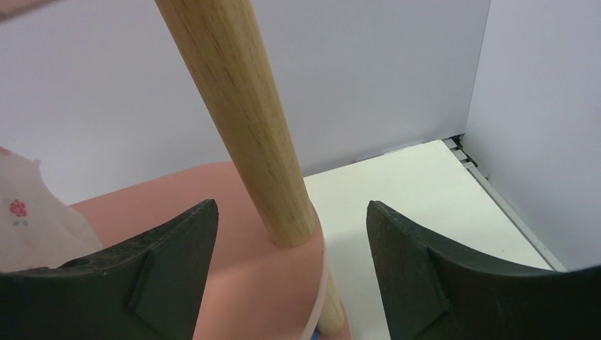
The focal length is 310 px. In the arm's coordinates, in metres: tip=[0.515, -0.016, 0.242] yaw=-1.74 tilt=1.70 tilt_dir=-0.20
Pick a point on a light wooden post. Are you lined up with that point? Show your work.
Light wooden post: pixel (213, 27)
Spot straight below the gripper: (308, 253)
Error right in the image ≈ -0.007 m
Error up in the image ≈ 0.005 m
Image right, in the arm's axes = (cos(yaw), sin(yaw)) = (cos(-1.74), sin(-1.74)) = (-0.168, -0.986)
Image up, in the arm's axes = (-sin(yaw), cos(yaw)) = (0.986, -0.168)
Move = error right · image right + error up · image up = -0.007 · (-0.168, -0.986) + 0.005 · (0.986, -0.168) = (0.006, 0.006) m
Target = tip + move = (0.515, -0.016) + (0.006, 0.006) = (0.521, -0.010) m
Length of the move = √(0.006² + 0.006²) = 0.008 m
Lined up (within 0.02 m)? 0.008 < 0.02, so yes
